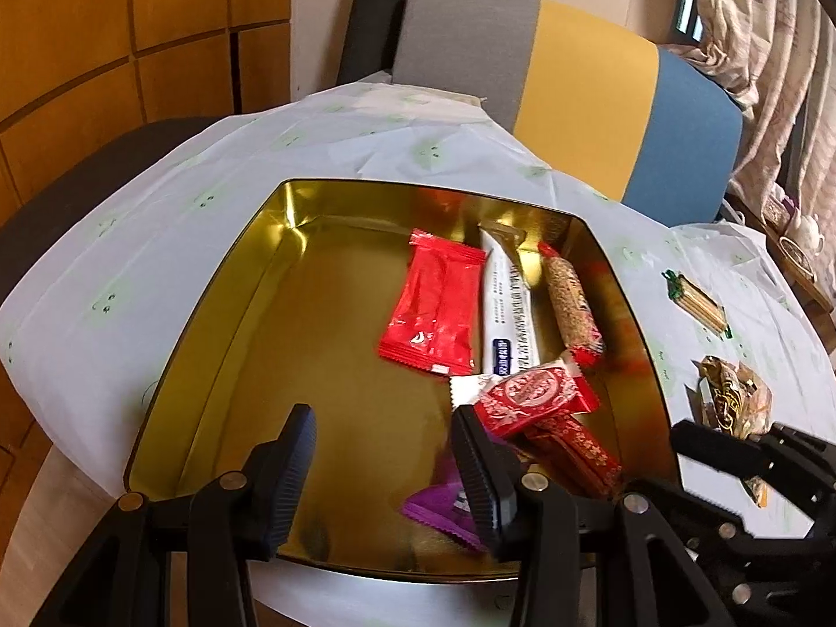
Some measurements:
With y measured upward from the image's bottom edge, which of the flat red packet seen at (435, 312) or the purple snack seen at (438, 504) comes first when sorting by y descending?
The flat red packet

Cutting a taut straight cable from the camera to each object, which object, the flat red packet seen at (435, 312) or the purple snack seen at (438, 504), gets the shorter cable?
The purple snack

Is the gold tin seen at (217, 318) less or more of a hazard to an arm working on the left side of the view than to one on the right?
More

